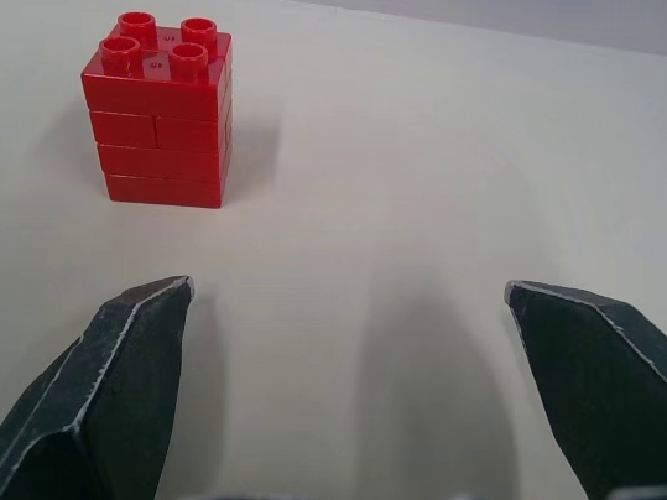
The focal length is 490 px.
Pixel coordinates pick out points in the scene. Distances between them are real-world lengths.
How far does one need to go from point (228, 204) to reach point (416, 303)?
5.7 cm

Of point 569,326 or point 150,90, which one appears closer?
point 569,326

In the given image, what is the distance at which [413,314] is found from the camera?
11.7 centimetres

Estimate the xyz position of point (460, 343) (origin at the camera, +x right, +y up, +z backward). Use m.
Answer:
(0.029, -0.021, -0.113)

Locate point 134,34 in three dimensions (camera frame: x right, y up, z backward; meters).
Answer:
(-0.049, 0.053, -0.116)

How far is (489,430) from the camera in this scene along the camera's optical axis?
0.331 feet

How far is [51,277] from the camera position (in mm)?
109

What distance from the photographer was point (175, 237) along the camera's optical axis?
0.122 meters

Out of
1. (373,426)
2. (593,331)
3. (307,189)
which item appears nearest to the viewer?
(593,331)

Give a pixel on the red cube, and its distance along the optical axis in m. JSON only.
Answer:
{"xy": [162, 109], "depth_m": 0.114}

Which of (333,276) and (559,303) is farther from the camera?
(333,276)

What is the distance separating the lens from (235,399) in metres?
0.098

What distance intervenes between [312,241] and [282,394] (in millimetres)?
43

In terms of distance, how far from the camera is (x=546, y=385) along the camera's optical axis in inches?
3.46

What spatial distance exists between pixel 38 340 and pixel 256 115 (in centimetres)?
9.8

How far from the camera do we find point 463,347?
113 mm

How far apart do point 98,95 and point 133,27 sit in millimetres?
19

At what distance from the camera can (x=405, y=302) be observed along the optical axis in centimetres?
11.9
